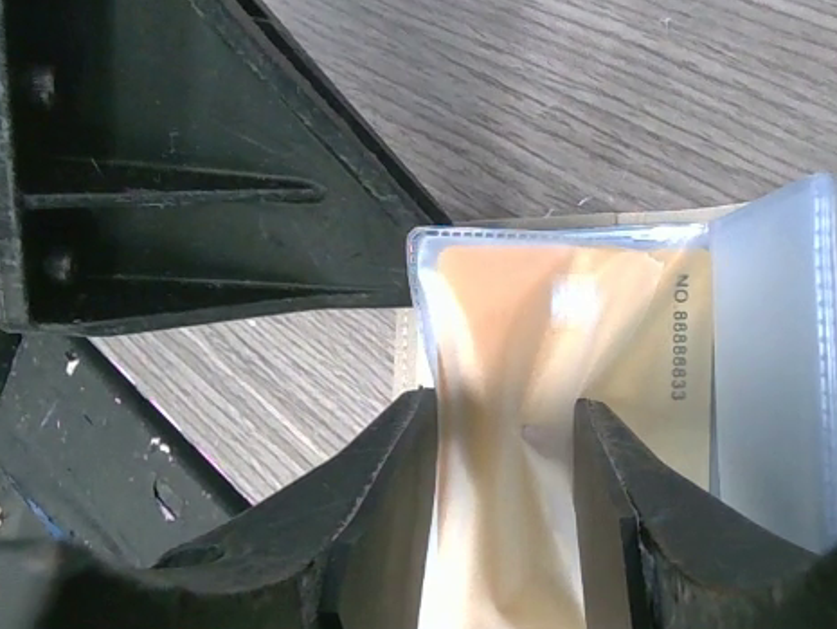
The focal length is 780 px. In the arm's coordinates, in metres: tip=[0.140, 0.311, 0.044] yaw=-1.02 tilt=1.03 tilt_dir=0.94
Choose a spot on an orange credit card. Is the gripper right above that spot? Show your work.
Orange credit card: pixel (557, 334)
Spot straight below the gripper: (510, 413)
Error right in the picture ≈ 0.008 m
Error up in the picture ≈ 0.015 m
Picture right, in the arm's axes = (cos(yaw), sin(yaw)) = (cos(-1.02), sin(-1.02)) = (0.523, -0.852)
Picture up, in the arm's axes = (-sin(yaw), cos(yaw)) = (0.852, 0.523)
Move = error right × picture right + error up × picture up = 0.008 × (0.523, -0.852) + 0.015 × (0.852, 0.523) = (0.017, 0.001) m
Goal = tip + move = (0.140, 0.311) + (0.017, 0.001) = (0.157, 0.312) m
Length of the move = √(0.017² + 0.001²) = 0.017 m
Lined up (within 0.02 m)? 0.017 < 0.02, so yes
